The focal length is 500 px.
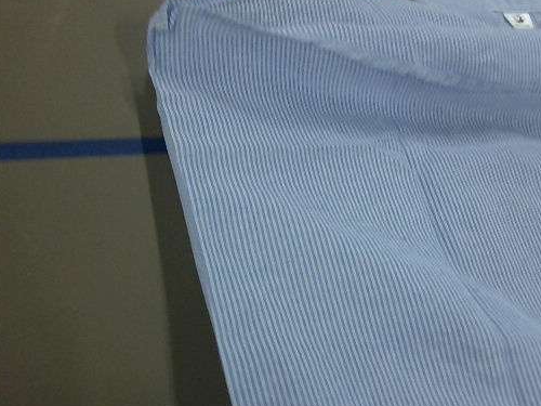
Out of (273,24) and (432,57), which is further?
(432,57)

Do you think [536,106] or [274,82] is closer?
[274,82]

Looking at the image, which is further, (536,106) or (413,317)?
(536,106)

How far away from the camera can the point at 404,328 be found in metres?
0.23

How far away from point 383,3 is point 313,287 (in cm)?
17.8

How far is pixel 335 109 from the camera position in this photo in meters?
0.28

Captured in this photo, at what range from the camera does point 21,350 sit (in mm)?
200

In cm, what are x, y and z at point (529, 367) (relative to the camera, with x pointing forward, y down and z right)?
(23.5, 7.9, 12.4)

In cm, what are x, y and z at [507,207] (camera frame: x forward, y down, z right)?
(28.8, 0.2, 13.8)

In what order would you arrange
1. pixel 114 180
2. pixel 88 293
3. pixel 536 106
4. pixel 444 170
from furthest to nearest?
pixel 536 106, pixel 444 170, pixel 114 180, pixel 88 293

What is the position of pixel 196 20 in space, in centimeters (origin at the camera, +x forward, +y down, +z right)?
(25.6, -9.2, -3.7)

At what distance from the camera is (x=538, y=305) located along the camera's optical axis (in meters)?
0.26

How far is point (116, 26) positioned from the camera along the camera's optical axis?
28.0cm

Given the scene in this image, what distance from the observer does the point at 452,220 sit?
0.889ft

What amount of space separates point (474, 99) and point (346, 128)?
90 millimetres

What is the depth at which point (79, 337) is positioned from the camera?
0.681ft

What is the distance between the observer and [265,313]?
217mm

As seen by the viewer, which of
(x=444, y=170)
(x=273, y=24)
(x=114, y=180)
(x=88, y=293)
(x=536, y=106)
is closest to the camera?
(x=88, y=293)

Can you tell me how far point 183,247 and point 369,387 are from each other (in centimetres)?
10.4

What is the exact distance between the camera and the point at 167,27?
0.26 metres

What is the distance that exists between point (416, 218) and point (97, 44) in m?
0.19

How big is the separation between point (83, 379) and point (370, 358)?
0.392ft

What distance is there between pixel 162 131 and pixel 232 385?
0.425 feet
